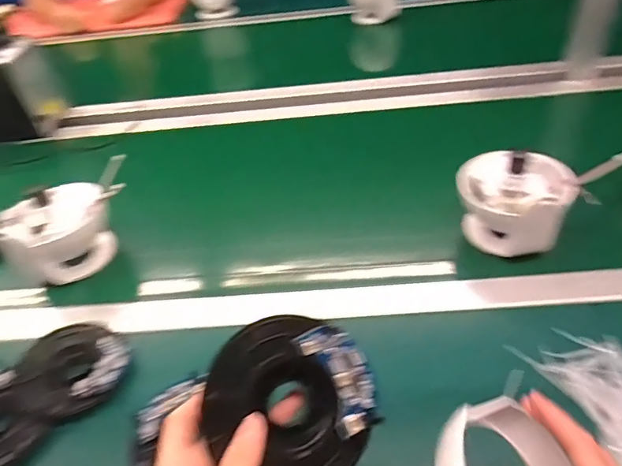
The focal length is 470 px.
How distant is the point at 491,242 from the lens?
0.551m

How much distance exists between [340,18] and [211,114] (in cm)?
45.4

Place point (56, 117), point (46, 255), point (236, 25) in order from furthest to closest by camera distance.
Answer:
1. point (236, 25)
2. point (56, 117)
3. point (46, 255)

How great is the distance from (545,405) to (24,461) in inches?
16.97

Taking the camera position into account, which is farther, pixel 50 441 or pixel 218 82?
pixel 218 82

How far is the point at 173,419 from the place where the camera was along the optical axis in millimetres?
277

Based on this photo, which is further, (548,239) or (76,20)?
(76,20)

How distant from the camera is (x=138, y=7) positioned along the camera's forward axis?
57.96 inches

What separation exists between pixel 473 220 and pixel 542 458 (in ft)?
0.966

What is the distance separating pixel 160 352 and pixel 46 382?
10.6 centimetres

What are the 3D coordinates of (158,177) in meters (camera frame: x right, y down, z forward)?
(-0.352, -0.128, 1.101)

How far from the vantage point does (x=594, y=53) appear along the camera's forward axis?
818 mm

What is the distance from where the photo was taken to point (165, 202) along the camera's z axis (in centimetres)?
112.1

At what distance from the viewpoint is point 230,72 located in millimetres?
1474

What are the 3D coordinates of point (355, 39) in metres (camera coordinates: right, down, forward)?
(0.117, -0.506, 1.222)

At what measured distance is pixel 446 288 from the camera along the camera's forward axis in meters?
0.562

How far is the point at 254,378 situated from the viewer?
28.1cm

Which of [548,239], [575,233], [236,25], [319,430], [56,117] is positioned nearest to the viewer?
[319,430]

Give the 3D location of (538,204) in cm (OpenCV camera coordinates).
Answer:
(23.1, -2.9, 47.2)

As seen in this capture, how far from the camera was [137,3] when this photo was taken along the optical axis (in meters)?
1.478

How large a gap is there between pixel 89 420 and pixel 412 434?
12.38 inches

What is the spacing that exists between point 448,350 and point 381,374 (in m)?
0.075

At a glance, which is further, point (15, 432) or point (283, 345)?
point (15, 432)
